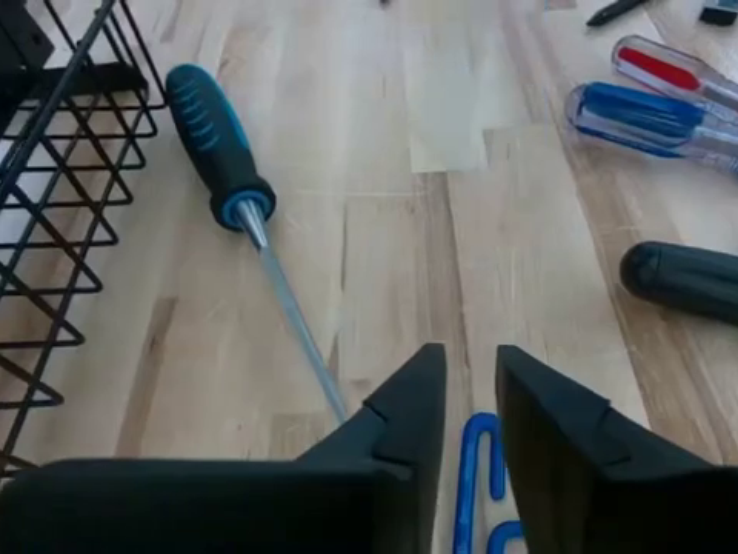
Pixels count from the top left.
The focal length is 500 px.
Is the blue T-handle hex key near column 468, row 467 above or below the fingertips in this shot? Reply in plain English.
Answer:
In the shot, the blue T-handle hex key near column 468, row 467 is below the fingertips.
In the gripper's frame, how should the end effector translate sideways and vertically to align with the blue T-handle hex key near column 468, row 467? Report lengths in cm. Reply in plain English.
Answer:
The gripper should go 0.6 cm right and 7.9 cm down.
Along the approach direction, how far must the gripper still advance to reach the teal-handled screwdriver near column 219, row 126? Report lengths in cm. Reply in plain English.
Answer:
About 18.3 cm along the axis.
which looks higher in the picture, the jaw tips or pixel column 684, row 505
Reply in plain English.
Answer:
The jaw tips are higher in the picture.
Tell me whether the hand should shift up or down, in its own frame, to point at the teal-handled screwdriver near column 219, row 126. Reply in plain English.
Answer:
Shift up.
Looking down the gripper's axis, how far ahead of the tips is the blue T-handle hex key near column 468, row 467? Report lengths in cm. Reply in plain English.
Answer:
About 6.1 cm, forward only.
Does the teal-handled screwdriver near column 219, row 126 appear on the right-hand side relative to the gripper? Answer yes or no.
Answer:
No.
